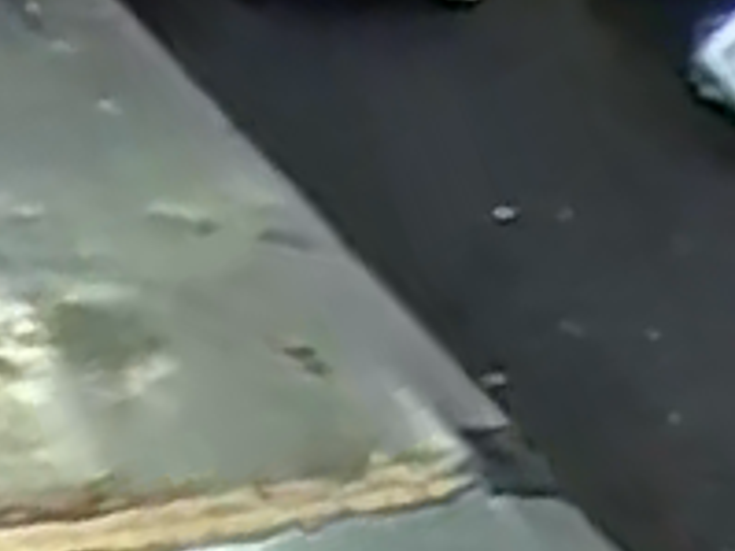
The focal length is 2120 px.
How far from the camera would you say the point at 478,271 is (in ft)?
3.467

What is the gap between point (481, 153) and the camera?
3.846 feet

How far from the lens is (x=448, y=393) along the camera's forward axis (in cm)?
84.6

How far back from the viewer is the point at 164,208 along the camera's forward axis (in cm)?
99.4

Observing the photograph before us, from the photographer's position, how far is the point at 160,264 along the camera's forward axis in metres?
0.949

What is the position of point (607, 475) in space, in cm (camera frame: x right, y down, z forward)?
(9.9, 8.2, 88.9)

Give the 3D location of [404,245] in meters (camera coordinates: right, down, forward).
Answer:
(0.018, -0.015, 1.069)

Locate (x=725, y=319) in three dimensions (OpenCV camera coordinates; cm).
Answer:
(17.3, 2.1, 103.6)

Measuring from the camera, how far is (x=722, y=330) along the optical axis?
3.372 feet

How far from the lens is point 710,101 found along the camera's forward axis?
1.230m

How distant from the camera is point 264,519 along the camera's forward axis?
0.765m

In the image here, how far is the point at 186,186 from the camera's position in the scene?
3.303ft

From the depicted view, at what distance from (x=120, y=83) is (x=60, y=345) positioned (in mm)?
246
